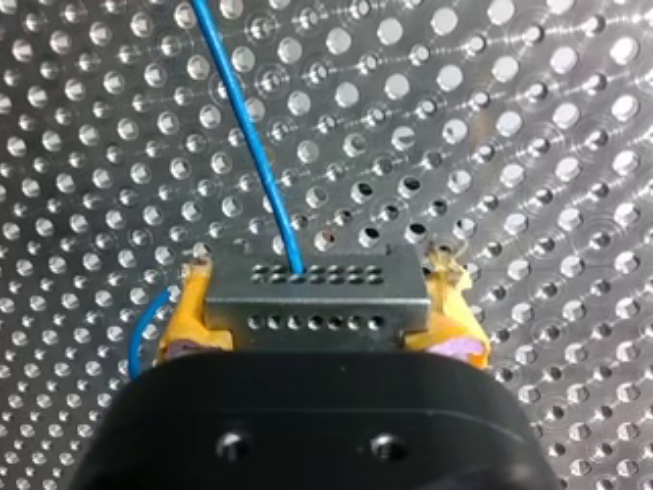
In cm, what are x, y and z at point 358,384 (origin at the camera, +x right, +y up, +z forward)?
(0.4, -1.9, 8.4)

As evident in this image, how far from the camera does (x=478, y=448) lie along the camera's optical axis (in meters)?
0.074

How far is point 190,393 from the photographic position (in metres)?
0.083

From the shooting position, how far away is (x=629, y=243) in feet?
0.777

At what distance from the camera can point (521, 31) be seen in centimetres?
22.0

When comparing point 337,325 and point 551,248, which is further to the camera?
point 551,248

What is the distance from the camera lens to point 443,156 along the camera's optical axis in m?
0.241

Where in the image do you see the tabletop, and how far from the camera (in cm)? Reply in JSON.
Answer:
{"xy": [598, 154], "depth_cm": 22.8}

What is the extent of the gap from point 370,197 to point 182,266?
0.095 metres

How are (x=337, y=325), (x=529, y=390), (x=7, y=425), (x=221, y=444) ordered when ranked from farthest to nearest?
(x=7, y=425) → (x=529, y=390) → (x=337, y=325) → (x=221, y=444)

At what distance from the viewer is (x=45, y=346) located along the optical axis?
321mm

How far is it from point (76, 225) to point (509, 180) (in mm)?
197

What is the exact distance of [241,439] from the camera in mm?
76

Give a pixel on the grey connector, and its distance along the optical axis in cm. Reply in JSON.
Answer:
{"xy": [315, 280], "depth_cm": 12.4}

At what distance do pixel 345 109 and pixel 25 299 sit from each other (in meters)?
0.193

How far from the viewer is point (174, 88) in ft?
0.845

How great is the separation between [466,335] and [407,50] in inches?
5.60

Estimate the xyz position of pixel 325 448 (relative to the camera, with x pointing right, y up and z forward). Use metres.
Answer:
(0.000, -0.025, 0.074)

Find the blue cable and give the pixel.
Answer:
(247, 131)

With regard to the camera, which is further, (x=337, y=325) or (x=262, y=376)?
(x=337, y=325)
